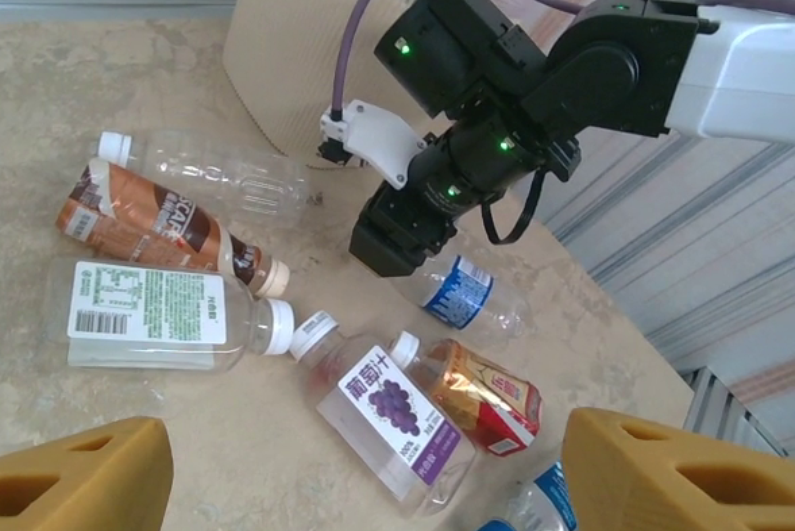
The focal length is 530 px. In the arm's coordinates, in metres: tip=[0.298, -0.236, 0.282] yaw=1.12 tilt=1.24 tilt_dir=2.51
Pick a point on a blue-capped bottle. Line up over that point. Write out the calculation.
Blue-capped bottle: pixel (535, 530)
Where the gripper would land: below the picture
Gap right in the picture ≈ 0.258 m
Gap up in the picture ≈ 0.062 m
Picture right, in the arm's axes = (cos(yaw), sin(yaw)) = (cos(1.12), sin(1.12)) = (0.436, 0.900)
Picture up, in the arm's axes = (-sin(yaw), cos(yaw)) = (-0.900, 0.436)
Move = gap right · picture right + gap up · picture up = 0.258 · (0.436, 0.900) + 0.062 · (-0.900, 0.436) = (0.057, 0.259) m
Goal = tip + move = (0.298, -0.236) + (0.057, 0.259) = (0.355, 0.023) m
Length of the move = √(0.057² + 0.259²) = 0.265 m
Lined up to begin with (within 0.02 m)? 0.265 ≥ 0.02, so no
